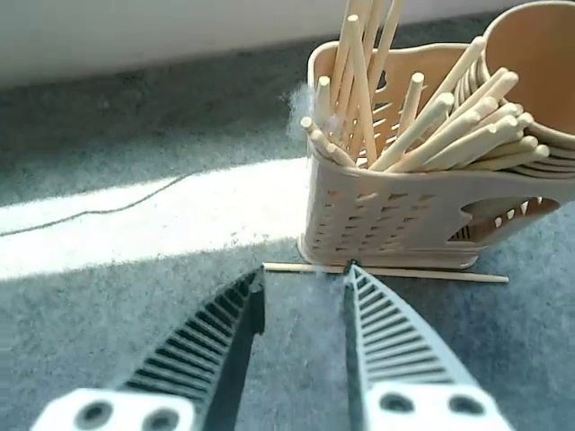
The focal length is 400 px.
- real distance pixel (27, 326) to pixel (510, 114): 33.7 cm
- range to pixel (342, 212): 23.1 cm
- farther object (pixel (75, 277) | pixel (14, 109)): pixel (14, 109)
- depth reading for pixel (183, 250): 32.7 cm
- viewer distance to pixel (17, 259): 32.3 cm
